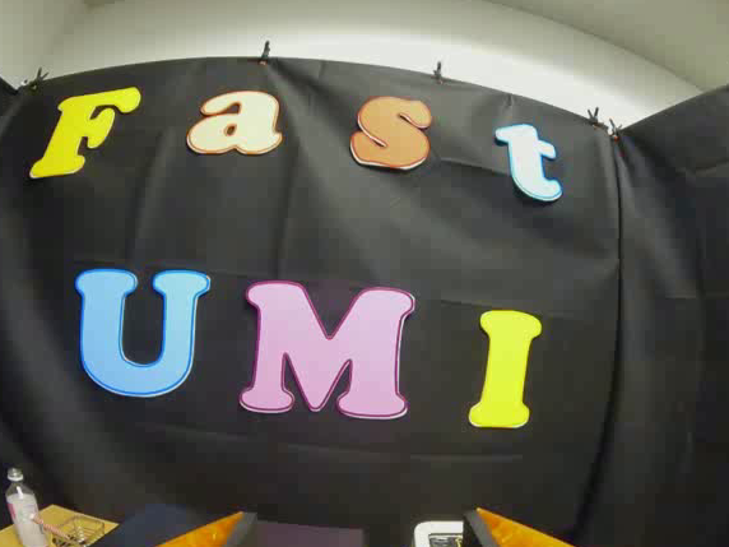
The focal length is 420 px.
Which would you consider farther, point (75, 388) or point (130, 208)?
point (130, 208)

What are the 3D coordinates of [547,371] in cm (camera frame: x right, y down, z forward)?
(45.0, 25.9, 92.5)

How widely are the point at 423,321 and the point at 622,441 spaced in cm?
66.3

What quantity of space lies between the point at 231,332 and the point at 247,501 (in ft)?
1.396

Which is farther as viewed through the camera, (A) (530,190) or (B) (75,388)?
(A) (530,190)

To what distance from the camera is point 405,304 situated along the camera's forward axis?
0.908 metres

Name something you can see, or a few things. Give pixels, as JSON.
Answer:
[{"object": "clear bottle", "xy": [24, 513]}]

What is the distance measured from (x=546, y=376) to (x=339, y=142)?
32.49 inches

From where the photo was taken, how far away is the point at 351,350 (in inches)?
33.94

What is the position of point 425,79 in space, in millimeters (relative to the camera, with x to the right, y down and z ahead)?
(172, -660, 1092)

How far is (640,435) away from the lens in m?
0.826

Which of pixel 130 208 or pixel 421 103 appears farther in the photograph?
pixel 421 103

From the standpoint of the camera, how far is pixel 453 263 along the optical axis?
0.953 m

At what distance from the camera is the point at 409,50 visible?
1.143 meters

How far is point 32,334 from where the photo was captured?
0.752 metres

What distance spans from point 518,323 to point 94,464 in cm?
106.7

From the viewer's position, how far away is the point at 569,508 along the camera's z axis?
2.780 ft

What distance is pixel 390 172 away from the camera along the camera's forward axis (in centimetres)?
98.9
